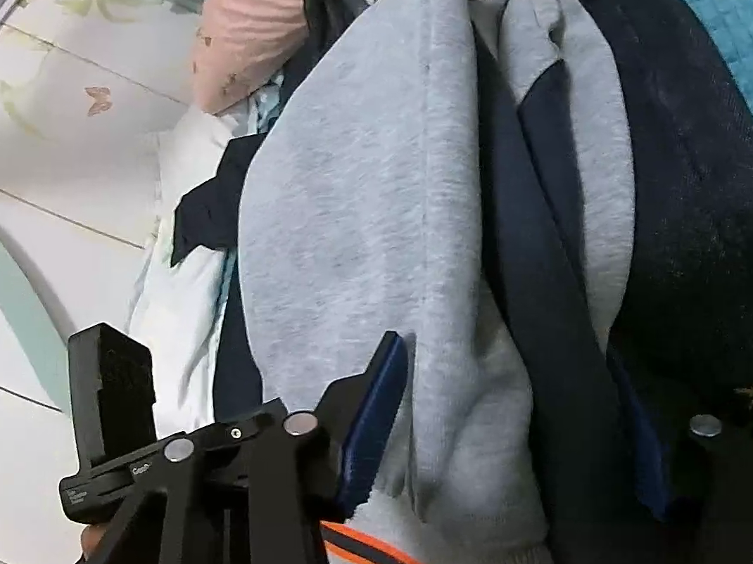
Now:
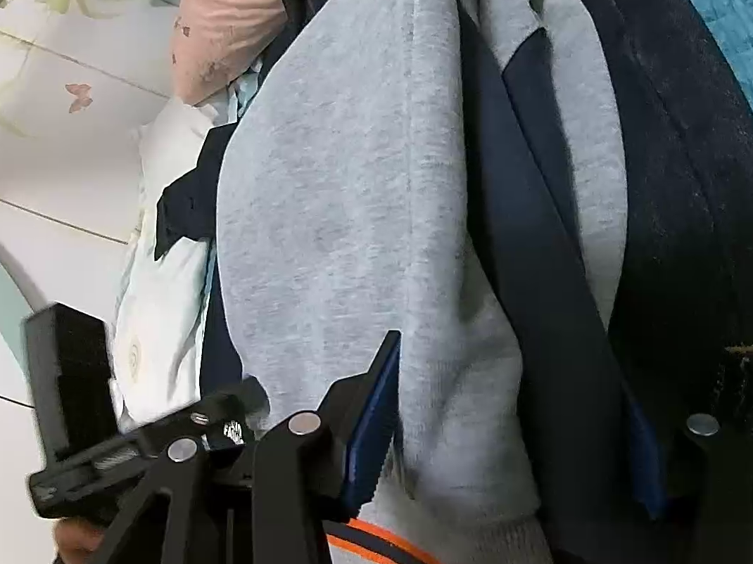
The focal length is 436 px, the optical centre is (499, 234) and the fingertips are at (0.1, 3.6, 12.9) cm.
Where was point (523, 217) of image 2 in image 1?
[533, 251]
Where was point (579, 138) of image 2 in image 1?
[590, 169]
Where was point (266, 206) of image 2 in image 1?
[287, 230]
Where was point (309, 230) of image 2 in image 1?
[328, 256]
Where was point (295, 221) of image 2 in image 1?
[315, 247]
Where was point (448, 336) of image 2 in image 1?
[462, 371]
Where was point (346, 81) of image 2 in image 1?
[366, 110]
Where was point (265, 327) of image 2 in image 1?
[287, 347]
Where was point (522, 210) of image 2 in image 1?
[531, 244]
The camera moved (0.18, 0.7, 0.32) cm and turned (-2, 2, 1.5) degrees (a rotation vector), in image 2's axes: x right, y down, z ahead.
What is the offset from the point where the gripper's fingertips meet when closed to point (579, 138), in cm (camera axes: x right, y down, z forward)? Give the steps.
In image 1: (590, 169)
Lens distortion: too large to triangulate
Estimated depth ~ 13.3 cm
Right of the camera = (x - centre x) * depth / focal length = (579 - 499) * 13.3 / 436 = 2.4 cm
Down from the camera = (y - centre y) * depth / focal length = (138 - 234) * 13.3 / 436 = -2.9 cm
Offset = (right, down, depth) - fingertips = (2.4, -2.9, 13.3) - (0.1, 3.6, 12.9) = (2.3, -6.5, 0.4) cm
Between the fingers? no
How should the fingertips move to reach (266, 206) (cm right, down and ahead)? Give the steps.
In image 1: (287, 230)
Lens distortion: too large to triangulate
Estimated depth ~ 15.7 cm
Right of the camera ~ -9.4 cm
Down from the camera ~ -1.1 cm
Offset = (right, down, depth) - fingertips = (-9.4, -1.1, 15.7) - (0.1, 3.6, 12.9) = (-9.5, -4.7, 2.8) cm
Between the fingers? no
